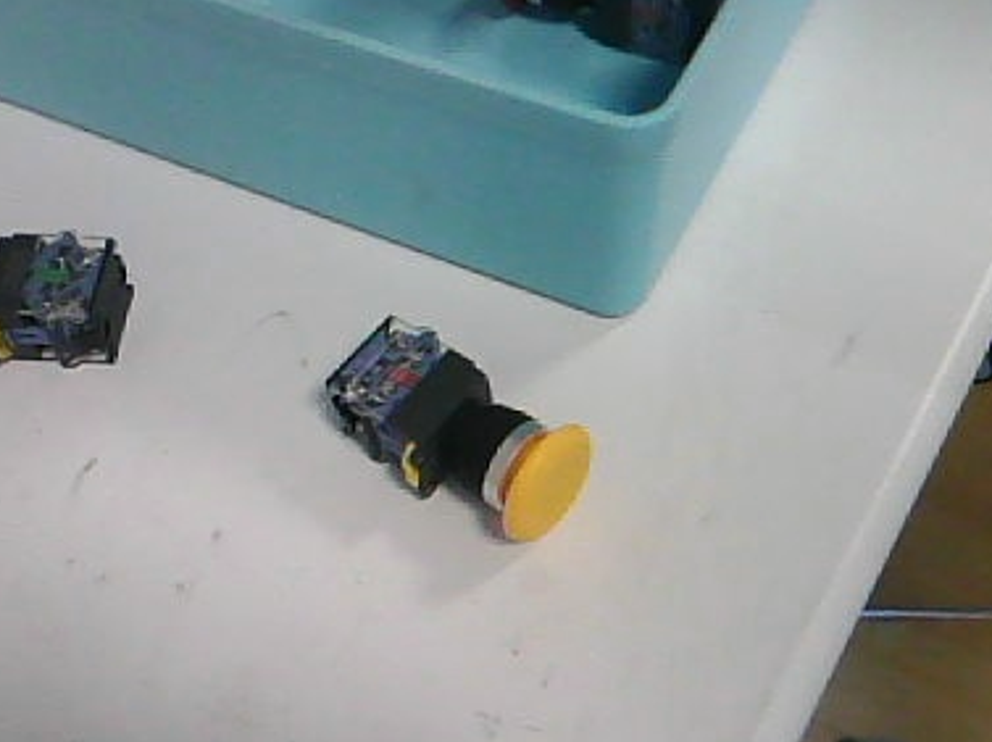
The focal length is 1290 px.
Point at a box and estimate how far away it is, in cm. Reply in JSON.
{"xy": [298, 32], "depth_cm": 36.3}
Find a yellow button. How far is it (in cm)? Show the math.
Position in the image: (548, 474)
Edges: (516, 540), (574, 425)
Size in pixels = sqrt((574 - 516)^2 + (540 - 425)^2) = 129 px
Physical size: about 3.7 cm
Depth = focal length * physical size / size in pixels = 1290 * 3.7 / 129 = 37.0 cm
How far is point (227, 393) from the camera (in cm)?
41.9
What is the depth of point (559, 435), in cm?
36.1
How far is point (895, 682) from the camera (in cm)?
116.0
